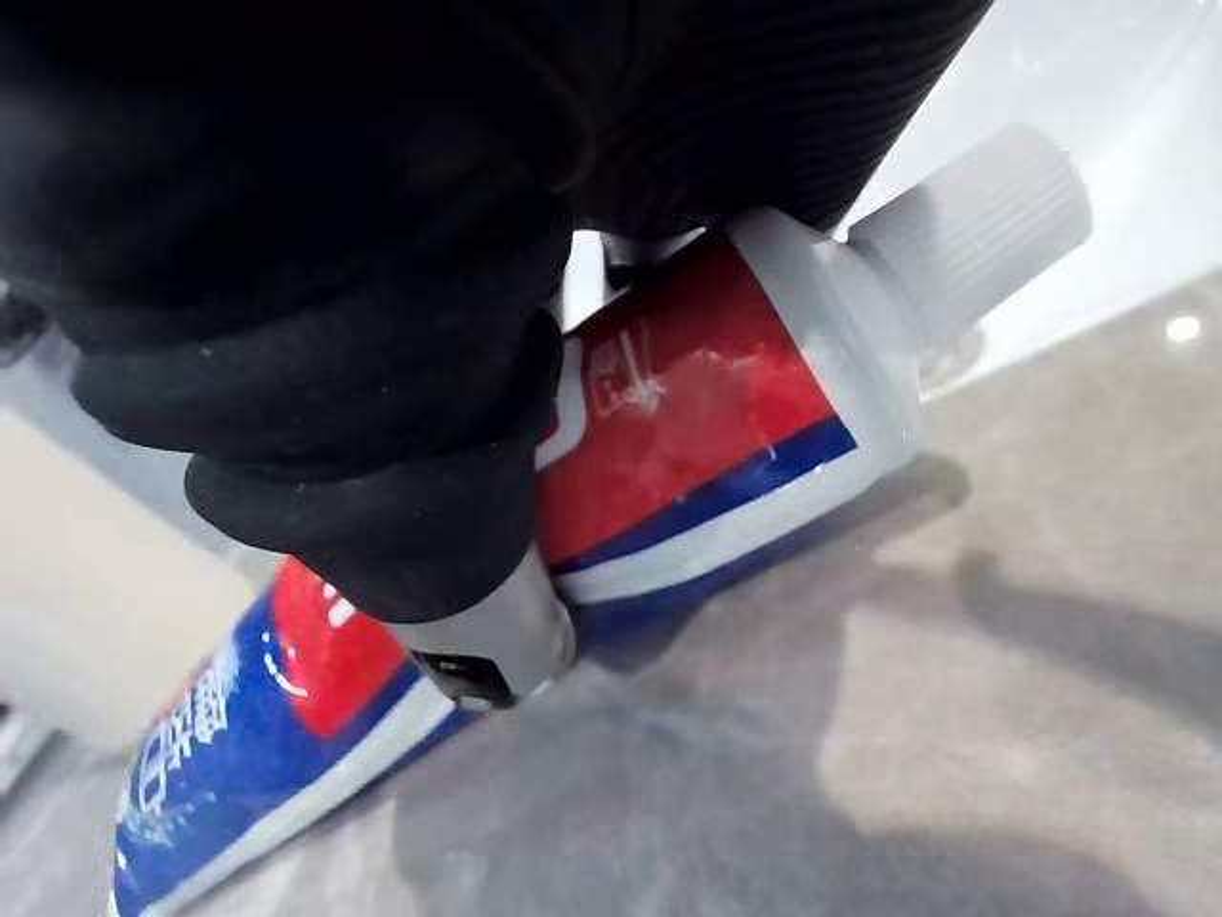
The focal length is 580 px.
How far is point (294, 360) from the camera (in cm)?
4.6
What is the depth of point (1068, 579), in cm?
6.1
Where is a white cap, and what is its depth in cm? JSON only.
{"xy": [961, 239], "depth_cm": 7.6}
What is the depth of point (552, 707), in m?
0.09
